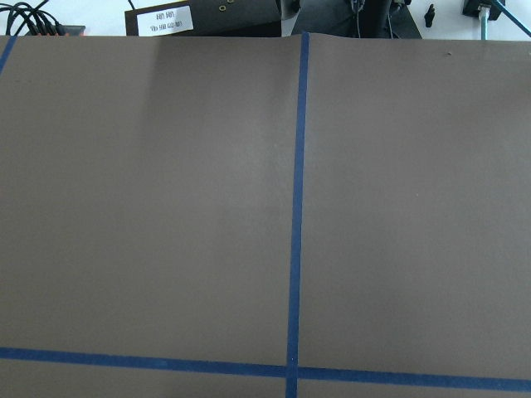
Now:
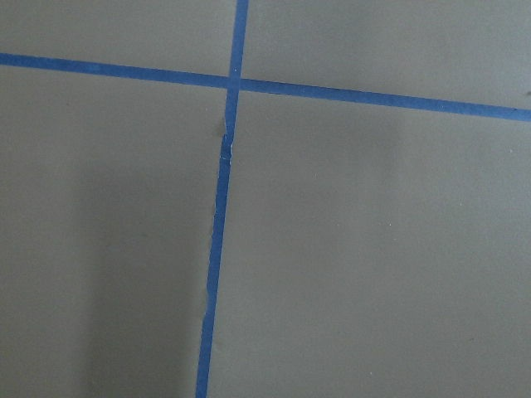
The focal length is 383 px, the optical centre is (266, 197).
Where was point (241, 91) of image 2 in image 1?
[299, 378]
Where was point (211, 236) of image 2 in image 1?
out of view
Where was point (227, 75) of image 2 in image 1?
[285, 364]
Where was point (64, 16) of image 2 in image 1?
[138, 315]
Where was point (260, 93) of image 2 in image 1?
[317, 381]
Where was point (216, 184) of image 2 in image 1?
out of view
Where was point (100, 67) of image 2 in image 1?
[167, 362]
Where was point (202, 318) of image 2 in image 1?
out of view
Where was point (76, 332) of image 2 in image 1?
out of view
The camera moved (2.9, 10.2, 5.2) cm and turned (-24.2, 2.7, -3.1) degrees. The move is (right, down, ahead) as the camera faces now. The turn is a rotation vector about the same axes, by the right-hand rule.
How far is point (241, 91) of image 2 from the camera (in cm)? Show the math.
In image 1: (299, 378)
Lens distortion: small
Without the rotation = (299, 378) rotated by (24.2, -2.7, 3.1) degrees = (274, 205)
Disparity in y = 205 - 91 = 114 px
Pixels from centre = 205 - 197 = 8 px
Depth = (focal length × move down - pixels from centre × move ahead) / disparity = (383 × 10.2 - 8 × 5.2) / 114 = (3906.6 - 41.6) / 114 = 3865 / 114 = 33.9 cm
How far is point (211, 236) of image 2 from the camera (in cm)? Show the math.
In image 1: out of view, so can't triangulate
Depth by eye ≈ 33.5 cm
